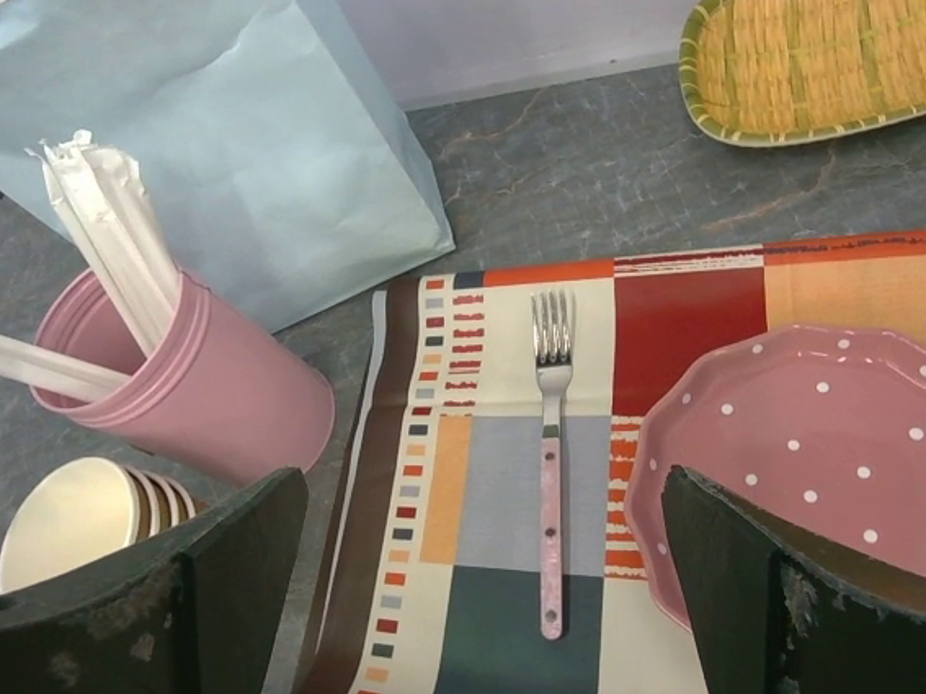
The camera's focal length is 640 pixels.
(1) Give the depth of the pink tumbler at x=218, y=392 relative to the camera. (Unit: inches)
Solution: 14.5
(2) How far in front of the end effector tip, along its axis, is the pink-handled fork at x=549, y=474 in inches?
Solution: 5.2
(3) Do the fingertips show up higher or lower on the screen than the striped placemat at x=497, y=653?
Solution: higher
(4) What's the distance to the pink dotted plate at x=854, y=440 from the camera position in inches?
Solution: 13.2
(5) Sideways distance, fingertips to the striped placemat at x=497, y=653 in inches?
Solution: 0.2 right
